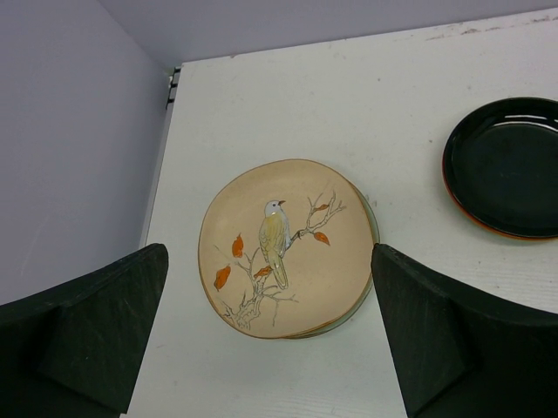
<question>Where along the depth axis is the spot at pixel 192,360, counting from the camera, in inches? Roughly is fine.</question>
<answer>It's about 16 in away.</answer>
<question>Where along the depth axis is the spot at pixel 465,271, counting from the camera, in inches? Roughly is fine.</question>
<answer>It's about 13 in away.</answer>
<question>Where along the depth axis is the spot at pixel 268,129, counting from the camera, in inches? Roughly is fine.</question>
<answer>It's about 18 in away.</answer>
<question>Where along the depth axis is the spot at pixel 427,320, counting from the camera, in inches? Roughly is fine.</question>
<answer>It's about 4 in away.</answer>
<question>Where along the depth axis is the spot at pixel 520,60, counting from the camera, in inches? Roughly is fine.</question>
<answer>It's about 15 in away.</answer>
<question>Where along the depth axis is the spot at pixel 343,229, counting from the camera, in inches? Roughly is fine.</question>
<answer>It's about 15 in away.</answer>
